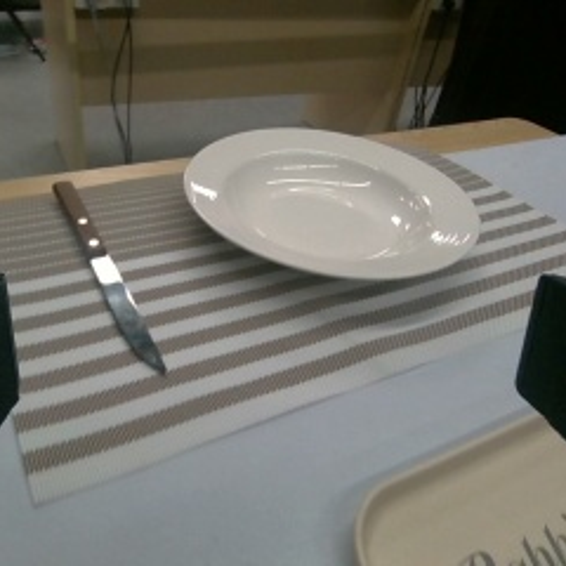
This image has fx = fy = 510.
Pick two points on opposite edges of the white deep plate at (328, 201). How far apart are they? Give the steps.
Real size ≈ 20.7 cm
Edge pixels: (184, 171), (477, 236)
Size in the image = √((477 − 184)² + (236 − 171)²) = 300 px
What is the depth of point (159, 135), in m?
2.169
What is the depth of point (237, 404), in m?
0.261
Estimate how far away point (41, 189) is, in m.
0.459
